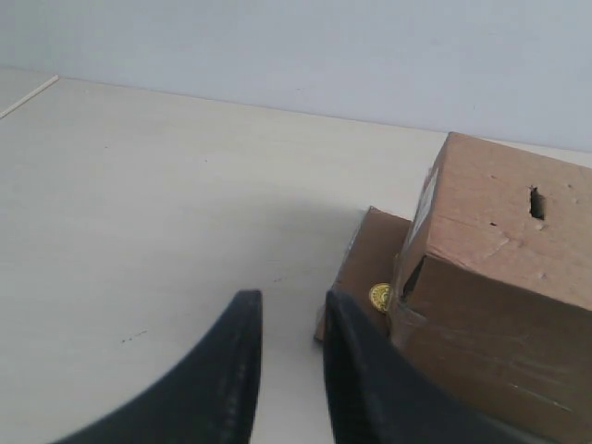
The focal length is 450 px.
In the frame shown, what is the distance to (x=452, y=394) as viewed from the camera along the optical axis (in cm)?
30.4

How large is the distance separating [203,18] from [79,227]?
1.103 ft

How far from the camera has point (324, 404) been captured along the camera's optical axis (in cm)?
29.8

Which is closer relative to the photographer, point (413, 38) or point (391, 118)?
point (413, 38)

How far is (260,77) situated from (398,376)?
612 millimetres

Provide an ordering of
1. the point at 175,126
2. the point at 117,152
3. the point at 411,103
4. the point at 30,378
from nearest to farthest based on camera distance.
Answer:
the point at 30,378 < the point at 117,152 < the point at 175,126 < the point at 411,103

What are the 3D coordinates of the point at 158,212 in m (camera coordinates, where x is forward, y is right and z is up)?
(0.442, -0.131, -0.011)

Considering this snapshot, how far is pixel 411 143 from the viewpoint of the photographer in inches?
24.86

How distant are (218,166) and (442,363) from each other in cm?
32.8

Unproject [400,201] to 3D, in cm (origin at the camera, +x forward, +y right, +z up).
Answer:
(50.8, 11.9, 0.0)

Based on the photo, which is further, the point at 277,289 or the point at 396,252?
the point at 396,252

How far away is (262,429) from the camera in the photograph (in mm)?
280

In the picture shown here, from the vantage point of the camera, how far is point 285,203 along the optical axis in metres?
0.479

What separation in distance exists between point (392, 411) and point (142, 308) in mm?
310

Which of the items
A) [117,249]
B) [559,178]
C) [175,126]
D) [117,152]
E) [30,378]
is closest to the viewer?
[30,378]

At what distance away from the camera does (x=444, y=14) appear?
0.582 meters

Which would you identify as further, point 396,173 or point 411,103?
point 411,103

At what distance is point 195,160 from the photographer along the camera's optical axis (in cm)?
52.9

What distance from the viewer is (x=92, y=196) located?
45.2 cm

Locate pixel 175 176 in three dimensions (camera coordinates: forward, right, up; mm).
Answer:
(497, -130, 27)

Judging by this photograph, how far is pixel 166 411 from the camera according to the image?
0.065m

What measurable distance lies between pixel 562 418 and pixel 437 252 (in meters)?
0.121

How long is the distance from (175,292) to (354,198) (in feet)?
0.741
